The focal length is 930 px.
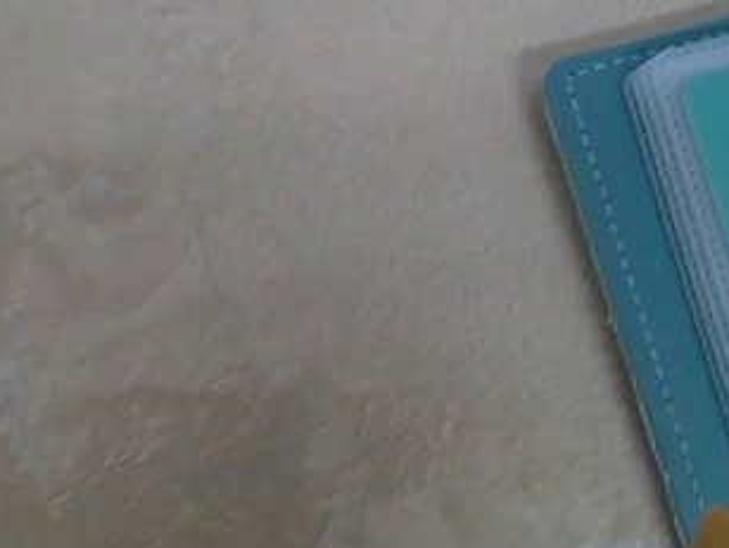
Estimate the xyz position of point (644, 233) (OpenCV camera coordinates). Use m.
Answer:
(0.044, -0.007, 0.155)

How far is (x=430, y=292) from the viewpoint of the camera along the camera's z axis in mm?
157

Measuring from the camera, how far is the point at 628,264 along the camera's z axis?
155mm

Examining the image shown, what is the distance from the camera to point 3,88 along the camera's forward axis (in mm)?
151

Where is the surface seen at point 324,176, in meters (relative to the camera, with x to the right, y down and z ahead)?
(-0.007, -0.016, 0.157)

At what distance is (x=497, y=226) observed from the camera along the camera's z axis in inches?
6.29

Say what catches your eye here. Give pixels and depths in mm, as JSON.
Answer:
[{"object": "card holder", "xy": [599, 228], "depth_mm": 155}]

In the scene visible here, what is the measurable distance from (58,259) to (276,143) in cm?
4.2

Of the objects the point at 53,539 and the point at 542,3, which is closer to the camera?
the point at 53,539

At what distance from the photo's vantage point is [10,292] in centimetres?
14.8

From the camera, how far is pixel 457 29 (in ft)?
0.53

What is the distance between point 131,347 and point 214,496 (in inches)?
1.08

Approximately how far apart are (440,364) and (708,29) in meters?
0.07

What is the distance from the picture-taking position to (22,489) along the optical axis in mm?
145

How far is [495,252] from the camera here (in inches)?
6.27
